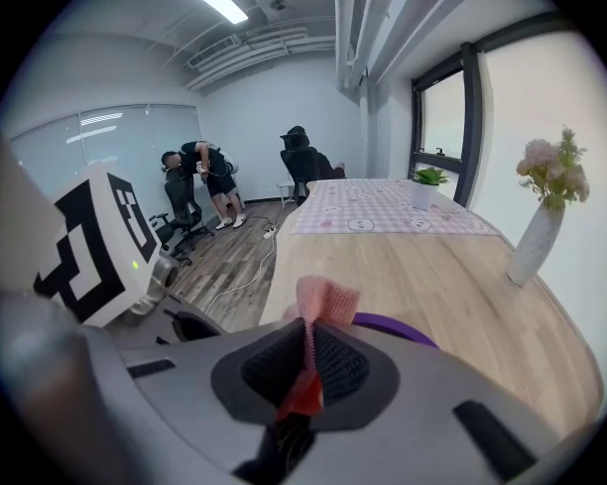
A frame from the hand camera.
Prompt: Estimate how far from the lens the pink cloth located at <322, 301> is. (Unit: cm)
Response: 10.9

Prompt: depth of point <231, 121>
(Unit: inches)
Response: 95.9

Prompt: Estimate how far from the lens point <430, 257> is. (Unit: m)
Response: 0.264

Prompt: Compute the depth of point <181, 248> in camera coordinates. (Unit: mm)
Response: 2124

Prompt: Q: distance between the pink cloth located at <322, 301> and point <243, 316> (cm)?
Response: 117.0

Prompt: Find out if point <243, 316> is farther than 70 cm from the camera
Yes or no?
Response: Yes.

